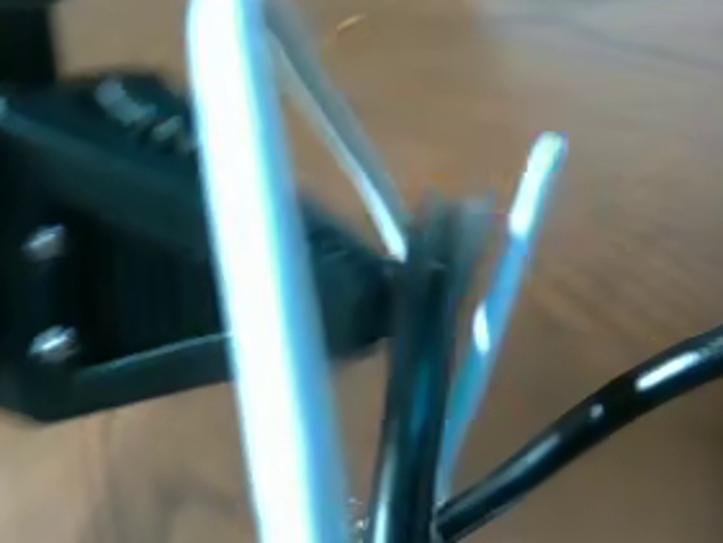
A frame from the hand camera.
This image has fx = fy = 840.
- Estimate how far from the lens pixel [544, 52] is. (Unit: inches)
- The camera is 26 in from pixel [544, 52].
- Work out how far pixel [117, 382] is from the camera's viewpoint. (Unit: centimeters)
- Approximately 16 cm.
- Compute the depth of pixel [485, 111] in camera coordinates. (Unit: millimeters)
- The depth is 647 mm.
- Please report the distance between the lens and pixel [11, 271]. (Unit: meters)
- I'd estimate 0.16 m.
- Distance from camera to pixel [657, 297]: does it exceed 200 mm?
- Yes
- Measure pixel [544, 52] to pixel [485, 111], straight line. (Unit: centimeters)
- They're about 7 cm apart.
